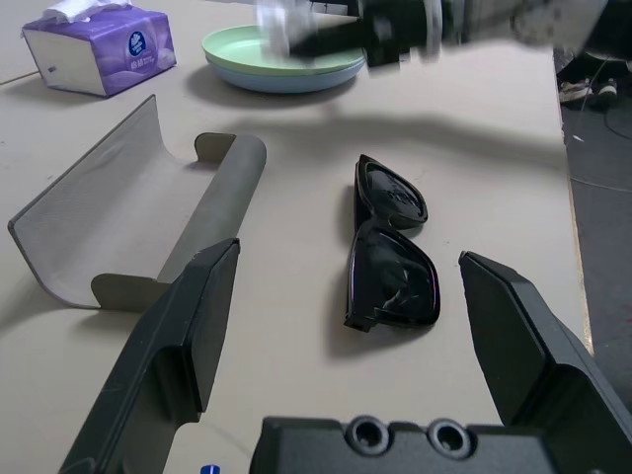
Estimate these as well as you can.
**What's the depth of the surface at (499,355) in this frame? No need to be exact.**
Approx. 10 centimeters.

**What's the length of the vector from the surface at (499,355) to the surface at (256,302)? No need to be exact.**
Approx. 15 centimeters.

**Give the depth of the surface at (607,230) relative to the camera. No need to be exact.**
Approx. 130 centimeters.

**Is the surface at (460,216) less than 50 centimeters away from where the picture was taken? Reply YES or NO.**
YES.

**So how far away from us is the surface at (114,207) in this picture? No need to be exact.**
Approx. 26 centimeters.

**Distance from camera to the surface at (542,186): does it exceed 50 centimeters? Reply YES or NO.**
NO.

